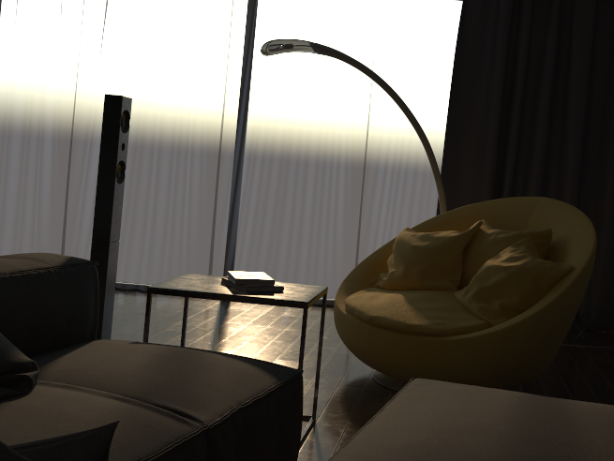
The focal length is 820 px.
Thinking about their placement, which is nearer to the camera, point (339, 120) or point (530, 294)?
point (530, 294)

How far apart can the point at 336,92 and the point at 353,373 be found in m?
2.63

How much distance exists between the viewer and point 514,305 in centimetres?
379

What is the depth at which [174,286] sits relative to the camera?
10.6ft

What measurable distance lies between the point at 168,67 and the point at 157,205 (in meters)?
1.03

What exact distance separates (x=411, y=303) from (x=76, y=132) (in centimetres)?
342

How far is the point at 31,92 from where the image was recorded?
647 cm

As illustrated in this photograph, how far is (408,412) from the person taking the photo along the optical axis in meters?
2.30

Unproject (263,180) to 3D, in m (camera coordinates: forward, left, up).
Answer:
(6.38, 0.32, 0.38)

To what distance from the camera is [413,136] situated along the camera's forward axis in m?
6.27

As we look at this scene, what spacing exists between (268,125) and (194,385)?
4161mm

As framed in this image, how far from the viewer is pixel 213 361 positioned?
8.73 feet

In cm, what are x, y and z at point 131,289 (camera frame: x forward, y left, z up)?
(657, 131, -44)

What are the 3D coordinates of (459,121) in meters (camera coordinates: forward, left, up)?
(5.87, -1.10, 0.79)

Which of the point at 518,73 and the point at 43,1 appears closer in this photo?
the point at 518,73

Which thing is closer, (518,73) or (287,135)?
(518,73)

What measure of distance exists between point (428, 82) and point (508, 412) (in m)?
4.29

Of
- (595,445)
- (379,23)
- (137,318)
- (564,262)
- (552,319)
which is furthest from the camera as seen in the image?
(379,23)

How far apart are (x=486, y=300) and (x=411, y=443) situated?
1973 millimetres

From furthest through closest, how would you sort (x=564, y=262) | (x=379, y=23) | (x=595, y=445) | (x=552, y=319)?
(x=379, y=23) > (x=564, y=262) > (x=552, y=319) > (x=595, y=445)

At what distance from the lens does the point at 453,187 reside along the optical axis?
5.90 meters

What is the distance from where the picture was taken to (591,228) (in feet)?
13.1

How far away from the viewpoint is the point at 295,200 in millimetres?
6393
